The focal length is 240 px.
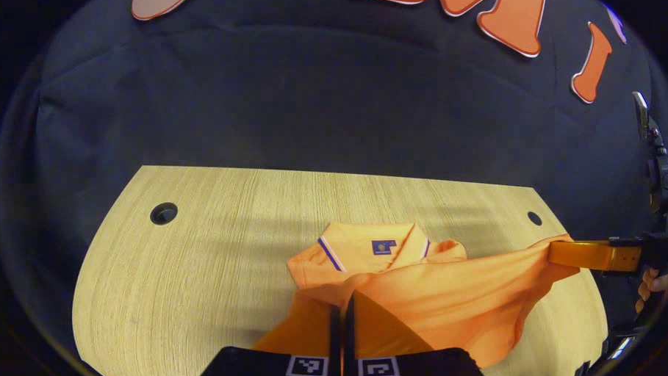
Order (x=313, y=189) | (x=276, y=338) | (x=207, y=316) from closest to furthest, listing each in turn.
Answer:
(x=276, y=338) < (x=207, y=316) < (x=313, y=189)

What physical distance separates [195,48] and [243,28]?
10.0 cm

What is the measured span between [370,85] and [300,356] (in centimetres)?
39.4

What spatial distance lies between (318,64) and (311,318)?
369mm

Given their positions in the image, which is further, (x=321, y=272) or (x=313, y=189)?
(x=313, y=189)

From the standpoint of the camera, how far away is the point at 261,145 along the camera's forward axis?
17.54 inches

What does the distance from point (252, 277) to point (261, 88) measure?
0.34m

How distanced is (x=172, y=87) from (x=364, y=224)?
0.47 m

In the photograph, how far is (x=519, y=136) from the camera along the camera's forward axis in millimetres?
415

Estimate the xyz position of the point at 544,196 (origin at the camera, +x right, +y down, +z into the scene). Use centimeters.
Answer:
(76.4, 2.8, 60.2)

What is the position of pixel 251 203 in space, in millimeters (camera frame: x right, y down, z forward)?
(-149, 32, 407)

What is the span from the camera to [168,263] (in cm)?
27.7

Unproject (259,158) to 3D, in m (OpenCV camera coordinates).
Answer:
(-0.156, -0.071, 0.470)

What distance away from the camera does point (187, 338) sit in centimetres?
19.3

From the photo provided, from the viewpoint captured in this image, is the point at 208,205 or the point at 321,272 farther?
the point at 208,205

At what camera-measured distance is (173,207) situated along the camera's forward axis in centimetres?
36.7

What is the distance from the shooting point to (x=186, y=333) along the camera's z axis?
0.20m

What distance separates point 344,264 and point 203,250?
0.22 meters

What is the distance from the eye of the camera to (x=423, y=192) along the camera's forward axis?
19.24 inches

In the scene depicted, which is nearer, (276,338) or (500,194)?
(276,338)

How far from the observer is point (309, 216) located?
402 mm

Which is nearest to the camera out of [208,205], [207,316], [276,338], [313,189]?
[276,338]

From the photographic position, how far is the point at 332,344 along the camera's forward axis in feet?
0.27
